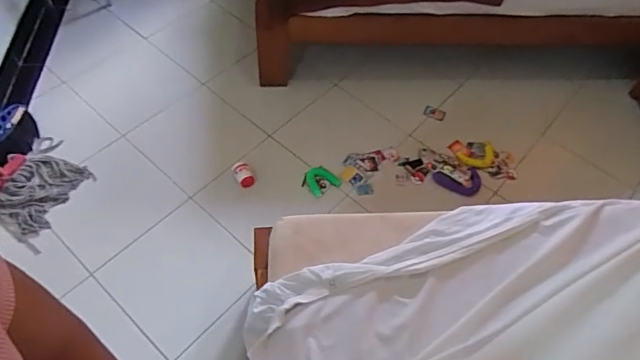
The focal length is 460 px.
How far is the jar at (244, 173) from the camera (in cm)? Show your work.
Edge pixels: (237, 162), (249, 187)
Actual size ≈ 10.2 cm
Size in pixels = sqrt((249 - 237)^2 + (187 - 162)^2) = 28 px
Depth = focal length * actual size / size in pixels = 460 * 10.2 / 28 = 167.6 cm
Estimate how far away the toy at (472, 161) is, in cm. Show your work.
Edge pixels: (459, 161), (494, 149)
Actual size ≈ 14.4 cm
Size in pixels = sqrt((494 - 459)^2 + (161 - 149)^2) = 37 px
Depth = focal length * actual size / size in pixels = 460 * 14.4 / 37 = 179.0 cm
